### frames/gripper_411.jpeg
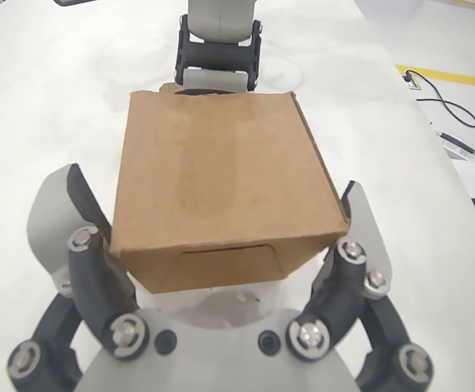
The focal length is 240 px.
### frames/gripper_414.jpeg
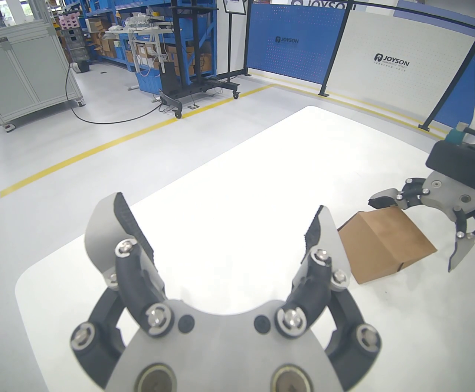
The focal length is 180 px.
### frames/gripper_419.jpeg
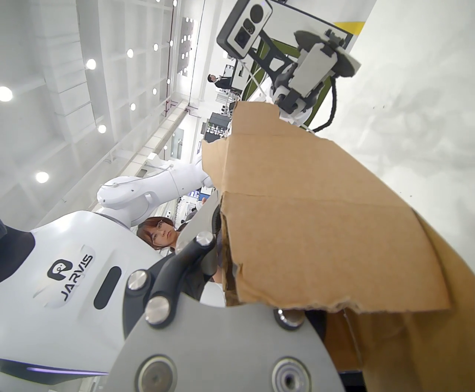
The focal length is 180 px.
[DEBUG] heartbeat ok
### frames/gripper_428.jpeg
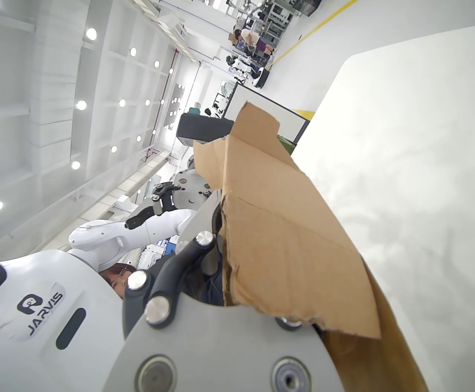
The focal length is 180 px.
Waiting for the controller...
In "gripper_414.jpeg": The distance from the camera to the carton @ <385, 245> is 8.5 in.
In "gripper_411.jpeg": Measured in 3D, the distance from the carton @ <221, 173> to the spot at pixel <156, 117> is 1.5 in.
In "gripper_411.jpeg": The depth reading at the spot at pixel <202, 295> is 5.7 in.
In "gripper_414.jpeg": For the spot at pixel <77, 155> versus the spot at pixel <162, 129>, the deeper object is the spot at pixel <162, 129>.
